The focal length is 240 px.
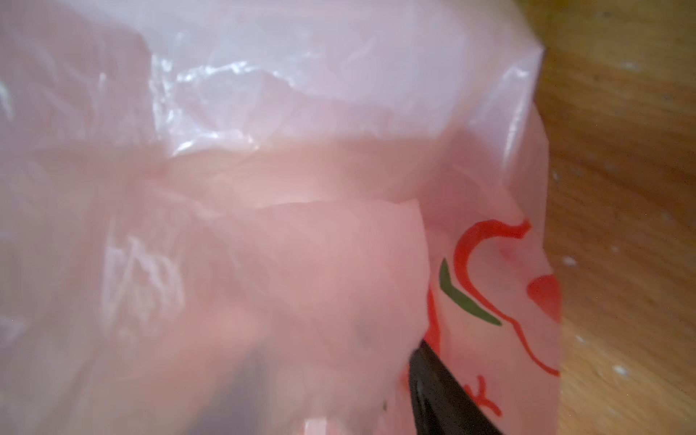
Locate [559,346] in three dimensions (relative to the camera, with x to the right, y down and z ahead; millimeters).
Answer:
(102, 59, 113)

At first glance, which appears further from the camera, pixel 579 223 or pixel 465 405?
pixel 579 223

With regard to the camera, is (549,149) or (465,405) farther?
(549,149)

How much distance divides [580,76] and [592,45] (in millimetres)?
11

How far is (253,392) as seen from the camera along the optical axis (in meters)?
0.075

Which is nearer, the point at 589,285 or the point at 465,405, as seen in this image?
the point at 465,405

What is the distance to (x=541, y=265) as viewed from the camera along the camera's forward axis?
0.369 ft

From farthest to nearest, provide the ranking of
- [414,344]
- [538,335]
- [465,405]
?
1. [538,335]
2. [414,344]
3. [465,405]

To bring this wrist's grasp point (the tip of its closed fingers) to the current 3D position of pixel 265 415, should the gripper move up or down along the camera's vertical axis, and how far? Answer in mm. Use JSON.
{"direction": "down", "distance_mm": 29}

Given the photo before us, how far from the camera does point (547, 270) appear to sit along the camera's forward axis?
0.112 metres

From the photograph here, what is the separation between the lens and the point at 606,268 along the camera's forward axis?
0.338 feet

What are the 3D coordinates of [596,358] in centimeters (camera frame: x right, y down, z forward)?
(11.3, 6.1, 10.7)

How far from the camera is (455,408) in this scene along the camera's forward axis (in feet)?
0.199

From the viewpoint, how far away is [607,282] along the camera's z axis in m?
0.103

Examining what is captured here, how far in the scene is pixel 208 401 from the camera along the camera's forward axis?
4.79 inches

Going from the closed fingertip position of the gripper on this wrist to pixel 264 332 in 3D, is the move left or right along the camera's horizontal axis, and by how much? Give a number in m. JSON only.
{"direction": "left", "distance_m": 0.038}

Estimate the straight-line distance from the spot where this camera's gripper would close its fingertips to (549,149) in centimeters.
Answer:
12.0

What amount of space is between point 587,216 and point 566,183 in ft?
0.051

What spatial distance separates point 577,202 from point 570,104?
1.53 inches

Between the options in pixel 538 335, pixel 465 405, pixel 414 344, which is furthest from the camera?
pixel 538 335

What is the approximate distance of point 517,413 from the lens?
0.399ft

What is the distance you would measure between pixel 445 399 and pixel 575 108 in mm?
118

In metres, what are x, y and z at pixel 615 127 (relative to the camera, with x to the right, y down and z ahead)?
(0.111, -0.031, 0.098)

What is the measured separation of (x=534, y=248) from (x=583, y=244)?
0.017m

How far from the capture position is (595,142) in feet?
0.329

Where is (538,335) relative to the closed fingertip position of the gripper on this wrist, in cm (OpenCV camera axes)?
(9.5, 0.5, 2.1)

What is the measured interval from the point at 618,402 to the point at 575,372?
1.7cm
